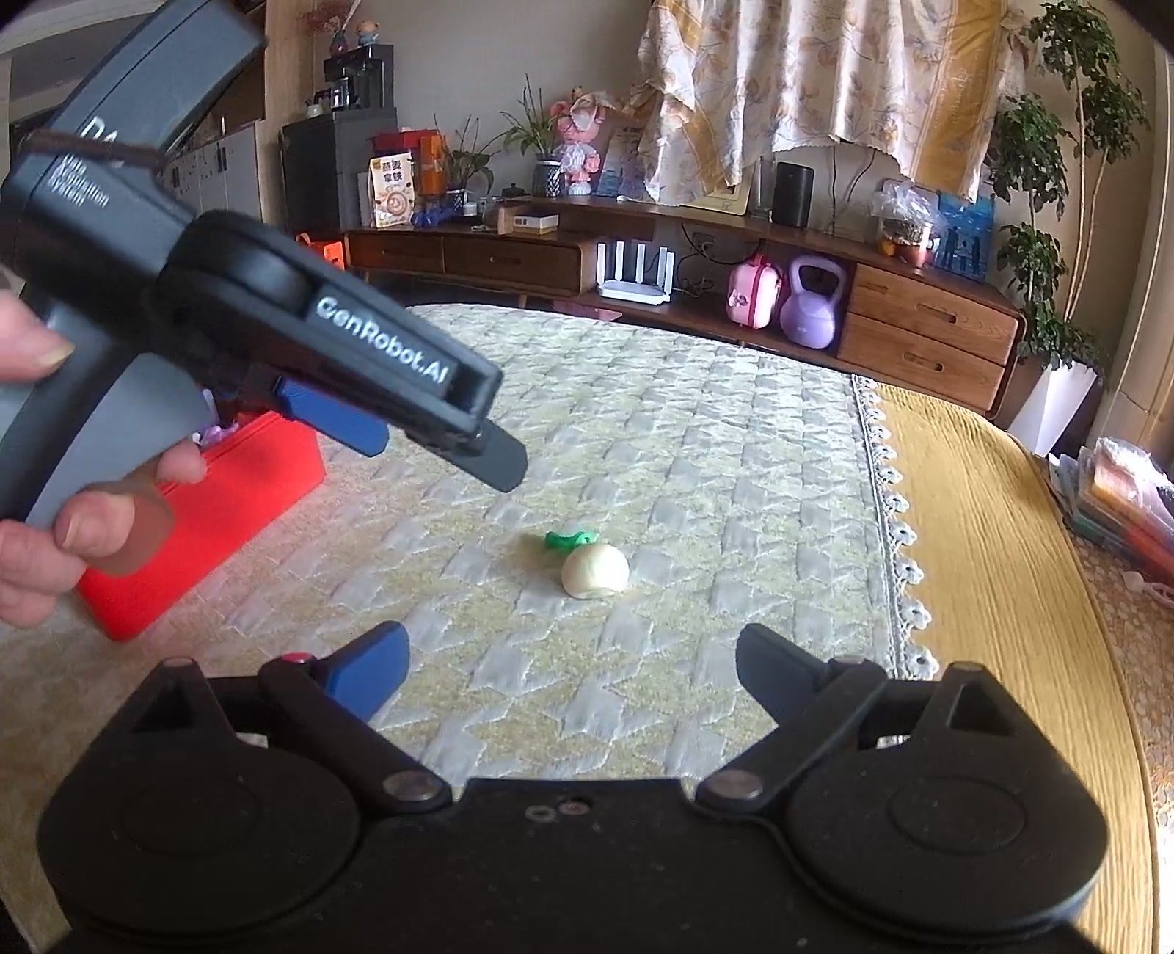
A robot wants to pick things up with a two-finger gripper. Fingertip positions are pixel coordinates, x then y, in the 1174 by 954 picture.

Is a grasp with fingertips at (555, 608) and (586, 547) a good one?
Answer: No

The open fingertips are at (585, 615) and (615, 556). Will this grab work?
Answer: Yes

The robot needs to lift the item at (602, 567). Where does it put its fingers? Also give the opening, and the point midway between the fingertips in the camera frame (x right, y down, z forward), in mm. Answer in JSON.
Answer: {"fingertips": [[528, 565], [664, 597]], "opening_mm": 68, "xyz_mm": [9, 38, 259]}

